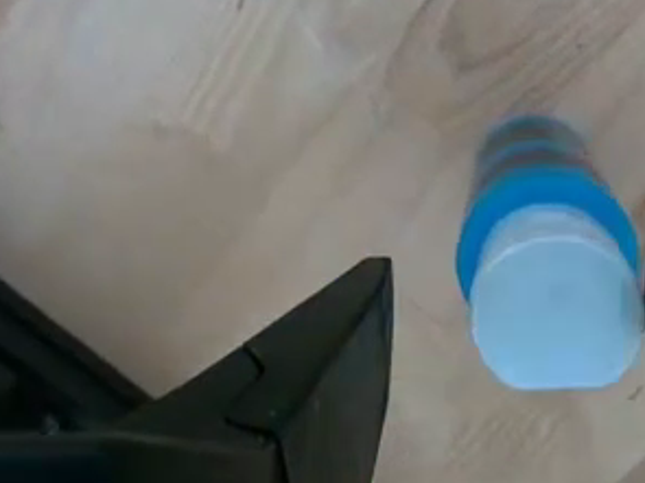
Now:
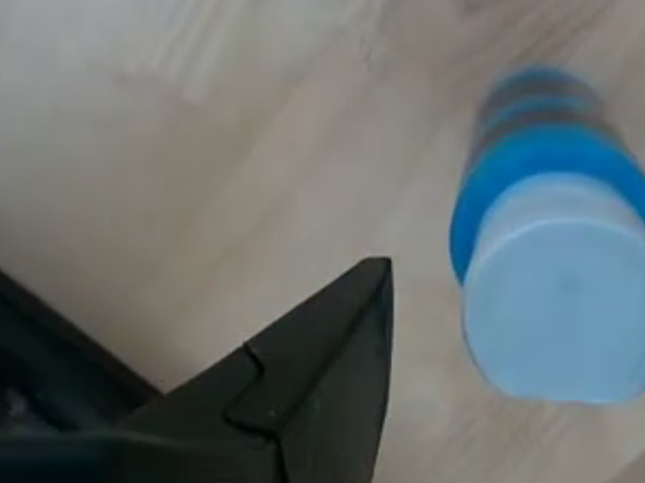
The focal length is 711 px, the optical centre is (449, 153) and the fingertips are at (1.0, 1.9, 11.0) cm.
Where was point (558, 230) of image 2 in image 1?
[548, 247]
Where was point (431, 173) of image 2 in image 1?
[434, 210]
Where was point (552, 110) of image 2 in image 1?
[541, 152]
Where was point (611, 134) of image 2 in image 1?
[592, 173]
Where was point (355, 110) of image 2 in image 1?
[364, 156]
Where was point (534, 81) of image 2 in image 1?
[524, 128]
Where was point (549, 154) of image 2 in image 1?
[540, 189]
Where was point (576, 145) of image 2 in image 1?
[562, 181]
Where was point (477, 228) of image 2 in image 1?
[480, 250]
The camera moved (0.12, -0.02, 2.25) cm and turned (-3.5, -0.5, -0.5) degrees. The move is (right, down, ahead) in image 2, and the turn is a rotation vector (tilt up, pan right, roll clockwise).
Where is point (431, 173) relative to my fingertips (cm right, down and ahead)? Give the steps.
Same point in image 1: (434, 210)
Lens distortion: small
Without the rotation = (434, 210) rotated by (3.5, 0.5, 0.5) degrees = (440, 166)
Parallax in x = 440 − 431 = 9 px, too small to triangulate
Estimated depth ≈ 18.6 cm
Right of the camera = (x − centre x) × depth / focal length = (431 − 449) × 18.6 / 711 = -0.5 cm
Down from the camera = (y − centre y) × depth / focal length = (173 − 153) × 18.6 / 711 = 0.5 cm
From the fingertips = (right, down, depth) − fingertips = (-0.5, 0.5, 18.6) − (1.0, 1.9, 11.0) = (-1.5, -1.4, 7.6) cm
Between the fingers? no
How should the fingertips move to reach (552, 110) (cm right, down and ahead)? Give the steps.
Same point in image 1: (541, 152)
Lens distortion: small
Without the rotation = (541, 152) rotated by (3.5, 0.5, 0.5) degrees = (548, 109)
Parallax in x = 548 − 552 = -4 px, too small to triangulate
Estimated depth ≈ 12.9 cm
Right of the camera = (x − centre x) × depth / focal length = (552 − 449) × 12.9 / 711 = 1.9 cm
Down from the camera = (y − centre y) × depth / focal length = (110 − 153) × 12.9 / 711 = -0.8 cm
From the fingertips = (right, down, depth) − fingertips = (1.9, -0.8, 12.9) − (1.0, 1.9, 11.0) = (0.9, -2.7, 1.9) cm
Between the fingers? no
